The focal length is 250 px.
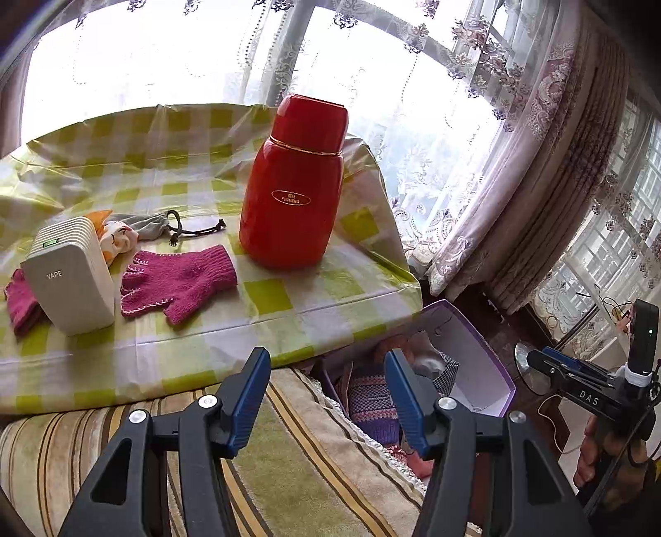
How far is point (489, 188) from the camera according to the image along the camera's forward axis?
3.054 ft

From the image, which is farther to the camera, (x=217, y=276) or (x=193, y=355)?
(x=217, y=276)

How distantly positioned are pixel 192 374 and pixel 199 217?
286mm

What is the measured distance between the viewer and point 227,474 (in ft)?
0.416

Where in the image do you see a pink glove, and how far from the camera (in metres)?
(179, 281), 0.282 metres

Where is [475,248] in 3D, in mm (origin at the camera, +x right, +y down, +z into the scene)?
(723, -176, 1072)

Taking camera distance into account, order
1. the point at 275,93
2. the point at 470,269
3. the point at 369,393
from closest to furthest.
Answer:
the point at 369,393
the point at 275,93
the point at 470,269

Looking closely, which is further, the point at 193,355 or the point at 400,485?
the point at 193,355

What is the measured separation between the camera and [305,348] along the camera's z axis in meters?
0.279

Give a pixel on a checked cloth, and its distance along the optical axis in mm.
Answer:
[448,371], 387 mm

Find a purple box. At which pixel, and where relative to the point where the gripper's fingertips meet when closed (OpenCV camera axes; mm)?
(483,371), offset (307, 134, 276)

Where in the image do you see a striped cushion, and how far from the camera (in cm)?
(288,459), 14.8 cm

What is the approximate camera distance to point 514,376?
119.5 centimetres

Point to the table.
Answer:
[288, 305]

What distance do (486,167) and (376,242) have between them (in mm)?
996

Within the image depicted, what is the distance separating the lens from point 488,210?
3.073 ft

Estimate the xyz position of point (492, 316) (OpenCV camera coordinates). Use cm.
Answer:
(120.3, 22.7, 155.5)

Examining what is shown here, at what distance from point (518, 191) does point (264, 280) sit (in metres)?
1.131

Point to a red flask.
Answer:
(293, 186)

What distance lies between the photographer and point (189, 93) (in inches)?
17.98

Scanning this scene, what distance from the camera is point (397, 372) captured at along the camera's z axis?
0.095 meters

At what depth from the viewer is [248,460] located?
140mm

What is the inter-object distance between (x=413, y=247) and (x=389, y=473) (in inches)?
48.97
